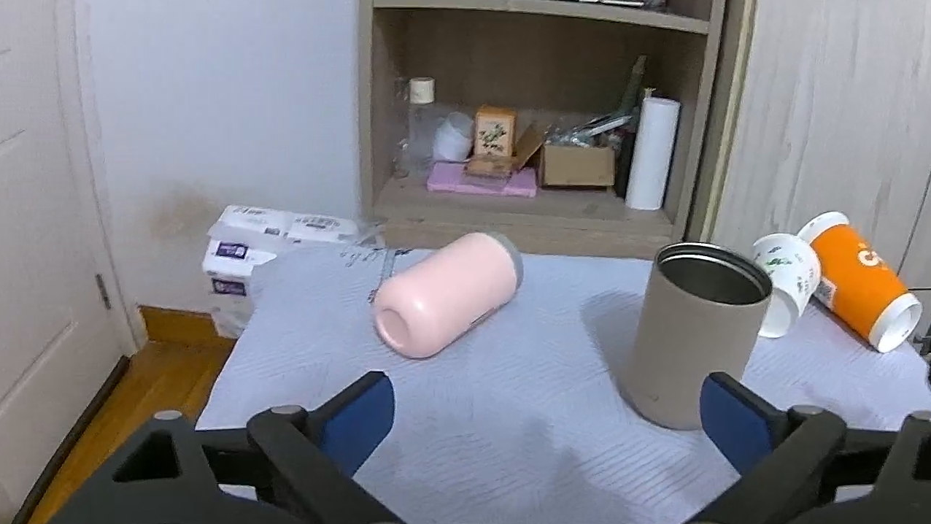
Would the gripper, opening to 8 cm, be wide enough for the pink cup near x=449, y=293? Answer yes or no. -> yes
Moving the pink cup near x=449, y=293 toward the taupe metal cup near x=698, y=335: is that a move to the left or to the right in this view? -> right
